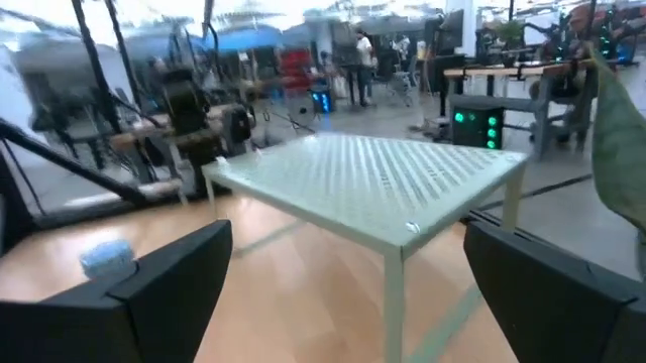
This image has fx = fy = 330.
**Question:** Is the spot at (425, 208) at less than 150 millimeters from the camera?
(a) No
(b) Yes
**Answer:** (a) No

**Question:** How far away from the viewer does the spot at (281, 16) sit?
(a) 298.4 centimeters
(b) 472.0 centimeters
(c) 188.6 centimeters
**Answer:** (b) 472.0 centimeters

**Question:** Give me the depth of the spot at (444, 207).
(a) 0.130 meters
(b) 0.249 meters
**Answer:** (b) 0.249 meters

